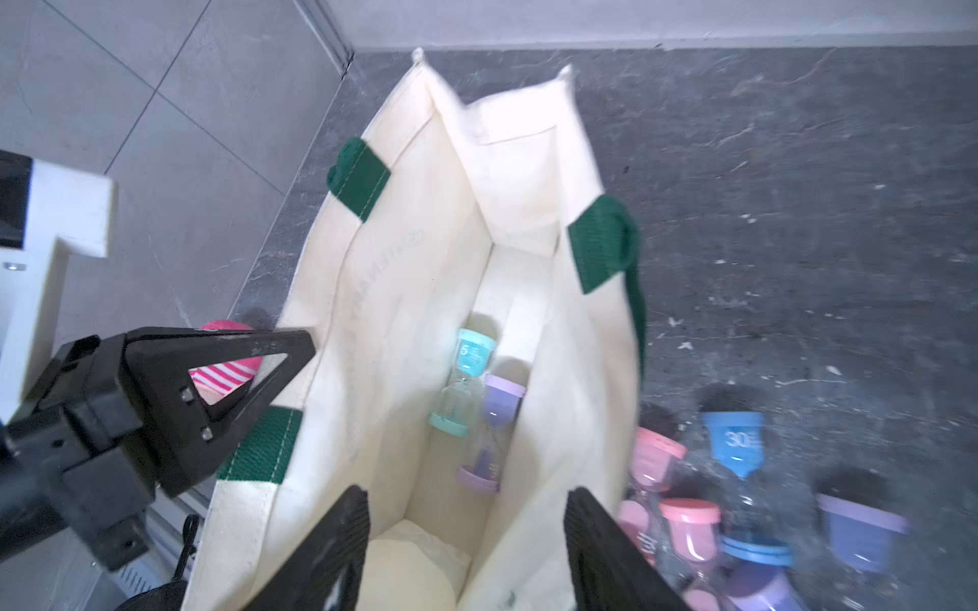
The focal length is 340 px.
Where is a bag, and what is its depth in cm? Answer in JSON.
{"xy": [470, 230], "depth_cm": 34.2}
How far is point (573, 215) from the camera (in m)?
0.183
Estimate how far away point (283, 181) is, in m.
0.614
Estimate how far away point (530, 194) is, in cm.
25.1
